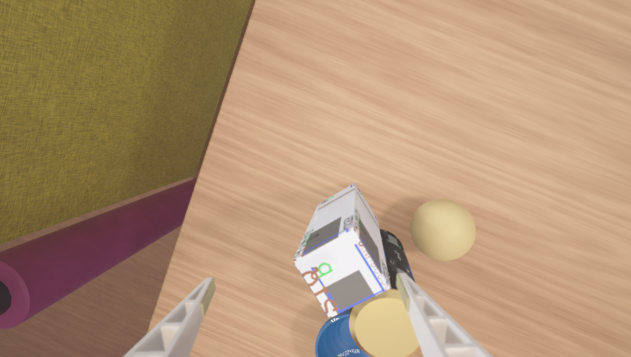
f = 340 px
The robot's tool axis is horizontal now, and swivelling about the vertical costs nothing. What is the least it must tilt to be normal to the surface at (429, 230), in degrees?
53 deg

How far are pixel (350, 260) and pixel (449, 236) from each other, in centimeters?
12.2 centimetres

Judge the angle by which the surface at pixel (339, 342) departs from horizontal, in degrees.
43 deg

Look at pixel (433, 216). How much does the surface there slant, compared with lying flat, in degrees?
51 deg

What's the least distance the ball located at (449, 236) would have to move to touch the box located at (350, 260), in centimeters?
2.9 centimetres

